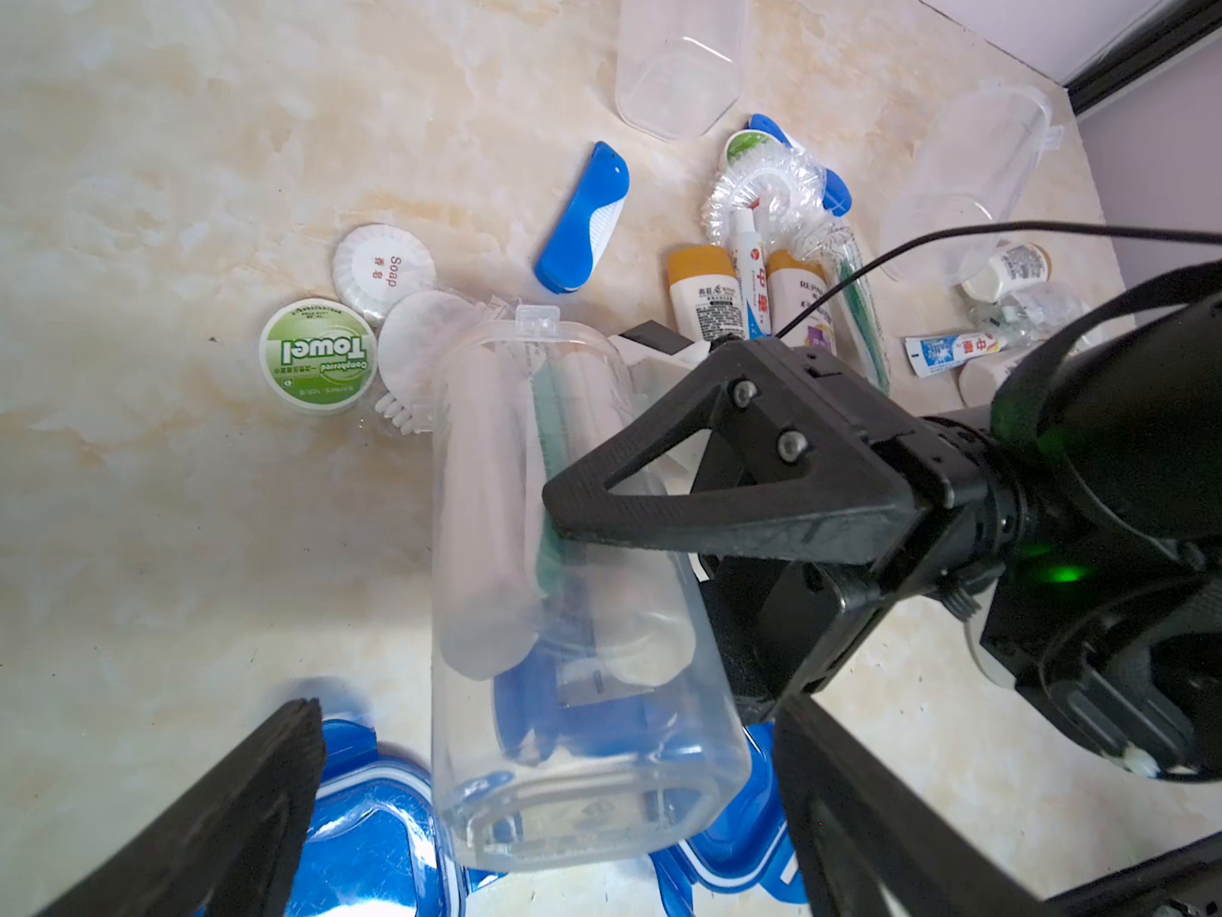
The round soap located at 383,270 measures 4.6 centimetres across.
distance from the blue lids located at 358,835 to the counter located at 43,477 is roughly 16.4 centimetres
Checking the round soap located at 383,270 against the blue lids located at 358,835, the one with less depth is the blue lids.
